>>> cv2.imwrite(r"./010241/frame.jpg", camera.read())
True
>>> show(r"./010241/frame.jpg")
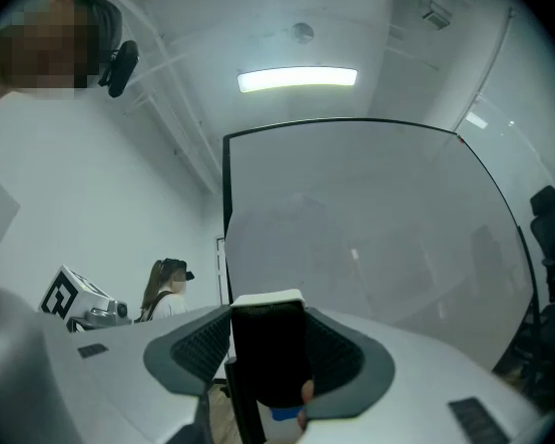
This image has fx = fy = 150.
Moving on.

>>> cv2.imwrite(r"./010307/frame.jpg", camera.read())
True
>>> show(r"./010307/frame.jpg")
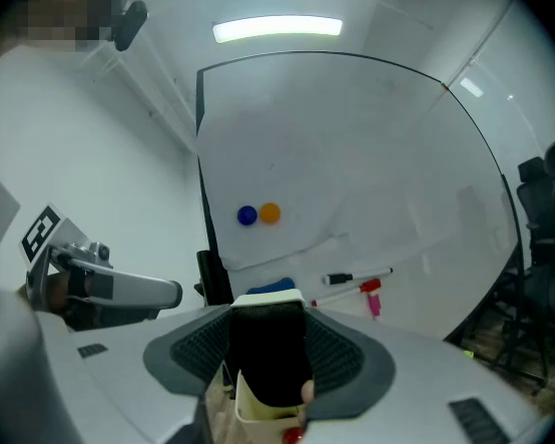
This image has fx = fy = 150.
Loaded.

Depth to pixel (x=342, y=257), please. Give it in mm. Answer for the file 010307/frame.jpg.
212
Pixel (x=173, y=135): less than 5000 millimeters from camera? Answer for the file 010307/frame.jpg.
Yes
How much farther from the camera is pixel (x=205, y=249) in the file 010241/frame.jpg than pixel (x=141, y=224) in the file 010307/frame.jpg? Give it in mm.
1158
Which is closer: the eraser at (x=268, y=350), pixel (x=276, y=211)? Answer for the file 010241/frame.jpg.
eraser at (x=268, y=350)
